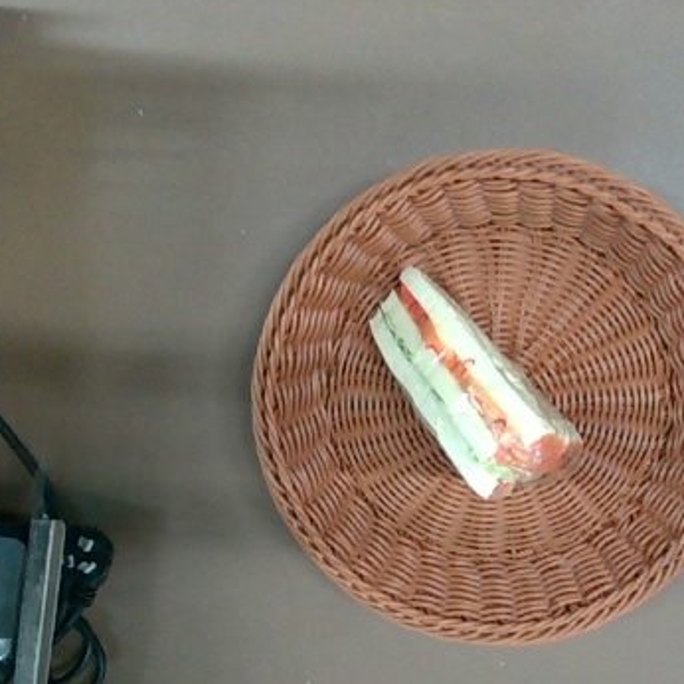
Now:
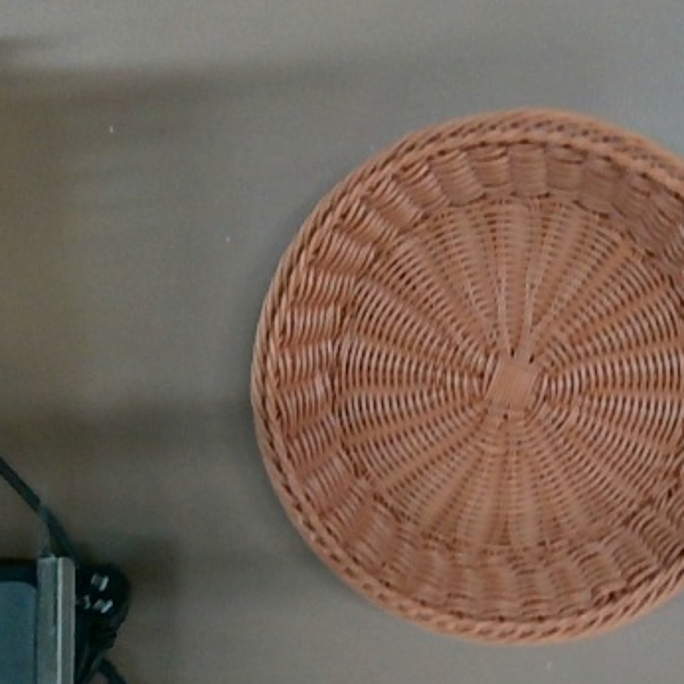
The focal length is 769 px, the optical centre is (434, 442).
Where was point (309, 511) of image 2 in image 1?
[294, 500]
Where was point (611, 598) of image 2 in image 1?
[567, 609]
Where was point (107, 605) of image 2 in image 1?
[91, 567]
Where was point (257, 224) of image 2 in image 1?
[273, 221]
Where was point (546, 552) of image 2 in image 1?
[511, 560]
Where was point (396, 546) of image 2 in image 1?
[372, 540]
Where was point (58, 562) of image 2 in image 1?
[50, 524]
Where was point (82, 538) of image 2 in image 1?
[71, 500]
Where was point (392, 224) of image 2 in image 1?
[402, 239]
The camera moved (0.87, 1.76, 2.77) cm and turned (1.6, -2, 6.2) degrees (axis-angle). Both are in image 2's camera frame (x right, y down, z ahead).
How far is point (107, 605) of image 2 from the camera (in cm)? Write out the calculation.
Match in image 1: (91, 567)
Lens distortion: small
With the camera's turn undone = (91, 567) rotated by (-1.6, 2, -6.2) degrees = (137, 622)
Disparity in x = 137 − 107 = 30 px
Pixels from centre = 137 − 434 = -297 px
Depth = (focal length × move right − pixels from centre × move ahead) / disparity = (769 × 0.87 − (-297) × 2.77) / 30 = (669.03 − (-822.69)) / 30 = 1491.72 / 30 = 49.7 cm
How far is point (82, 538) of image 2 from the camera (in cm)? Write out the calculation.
Match in image 1: (71, 500)
Lens distortion: small
With the camera's turn undone = (71, 500) rotated by (-1.6, 2, -6.2) degrees = (112, 558)
Disparity in x = 112 − 82 = 30 px
Pixels from centre = 112 − 434 = -322 px
Depth = (focal length × move right − pixels from centre × move ahead) / disparity = (769 × 0.87 − (-322) × 2.77) / 30 = (669.03 − (-891.94)) / 30 = 1560.97 / 30 = 52.0 cm
